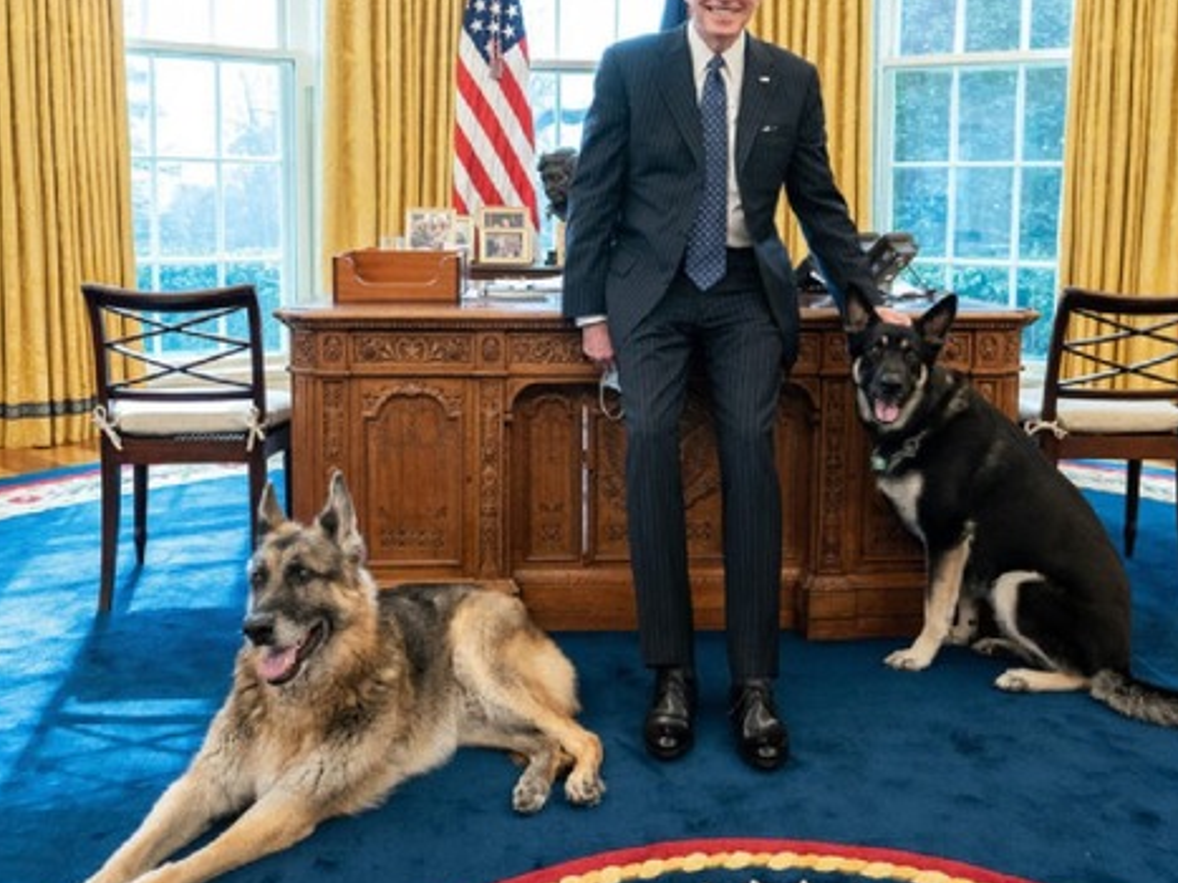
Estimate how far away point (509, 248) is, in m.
4.215
